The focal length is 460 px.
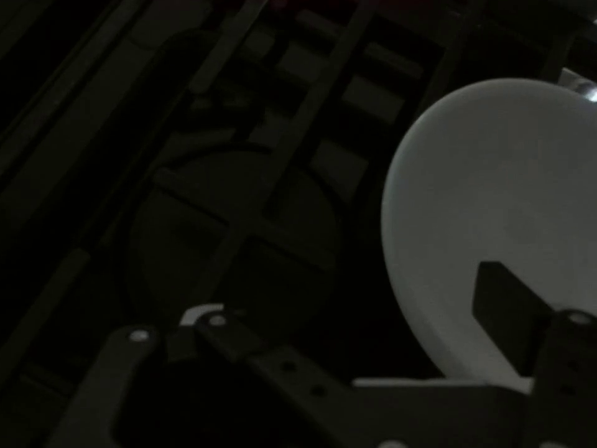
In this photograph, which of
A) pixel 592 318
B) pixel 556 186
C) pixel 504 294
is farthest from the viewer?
pixel 556 186

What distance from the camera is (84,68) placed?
0.206 m

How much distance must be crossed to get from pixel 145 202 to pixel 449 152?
151 mm

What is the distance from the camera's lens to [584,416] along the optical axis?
77 mm

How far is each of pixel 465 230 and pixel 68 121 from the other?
20.7cm

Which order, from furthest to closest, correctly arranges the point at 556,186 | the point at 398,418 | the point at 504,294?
the point at 556,186 → the point at 504,294 → the point at 398,418

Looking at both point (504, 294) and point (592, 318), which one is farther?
point (504, 294)

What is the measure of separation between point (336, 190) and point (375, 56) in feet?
0.278

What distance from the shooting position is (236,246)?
0.192 meters

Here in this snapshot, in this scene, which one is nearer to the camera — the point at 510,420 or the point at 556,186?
the point at 510,420

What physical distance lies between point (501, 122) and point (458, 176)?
1.15 inches

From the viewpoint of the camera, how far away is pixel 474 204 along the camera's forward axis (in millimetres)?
196

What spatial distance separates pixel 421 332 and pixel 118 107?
198mm

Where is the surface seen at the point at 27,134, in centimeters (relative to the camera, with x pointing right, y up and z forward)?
(-11.7, 3.9, 19.3)

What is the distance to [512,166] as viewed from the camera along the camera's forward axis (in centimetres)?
20.0

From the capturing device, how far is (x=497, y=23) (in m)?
0.262

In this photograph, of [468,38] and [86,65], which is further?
[468,38]

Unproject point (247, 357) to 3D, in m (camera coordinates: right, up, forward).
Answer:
(-0.011, -0.028, 0.095)

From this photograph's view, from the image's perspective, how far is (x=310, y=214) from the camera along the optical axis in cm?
24.2

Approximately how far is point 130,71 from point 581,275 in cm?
24.9

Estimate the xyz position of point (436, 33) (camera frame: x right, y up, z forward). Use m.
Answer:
(0.079, 0.110, 0.266)

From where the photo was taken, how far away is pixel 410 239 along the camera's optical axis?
171mm

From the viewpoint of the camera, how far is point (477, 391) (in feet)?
0.312
